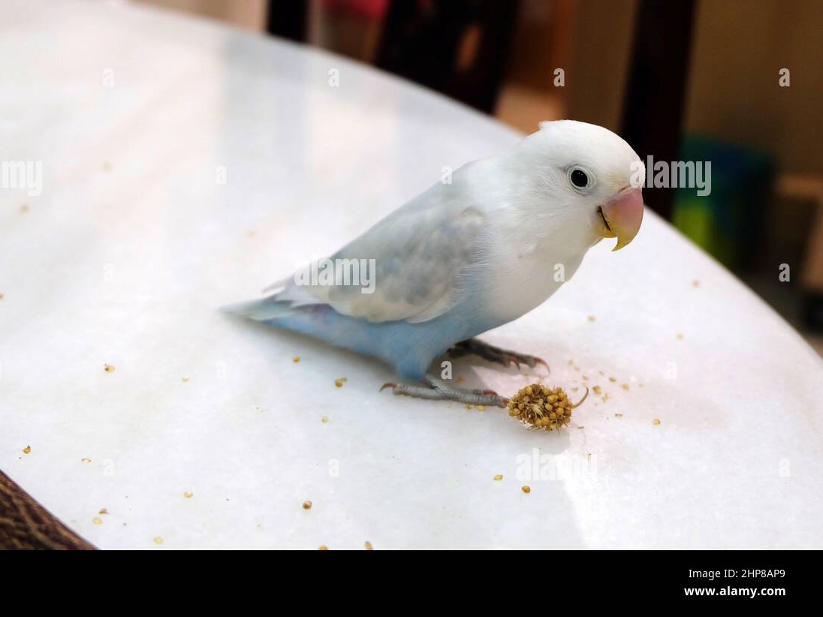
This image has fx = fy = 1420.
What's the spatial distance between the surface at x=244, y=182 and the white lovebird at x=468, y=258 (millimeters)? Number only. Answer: 192
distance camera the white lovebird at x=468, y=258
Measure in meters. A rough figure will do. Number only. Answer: 0.42
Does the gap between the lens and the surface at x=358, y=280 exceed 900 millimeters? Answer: No.
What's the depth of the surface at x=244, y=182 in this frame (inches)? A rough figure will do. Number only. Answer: 23
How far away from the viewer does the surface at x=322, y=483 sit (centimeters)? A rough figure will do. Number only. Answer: 41
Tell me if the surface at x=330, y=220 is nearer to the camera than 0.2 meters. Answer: No.
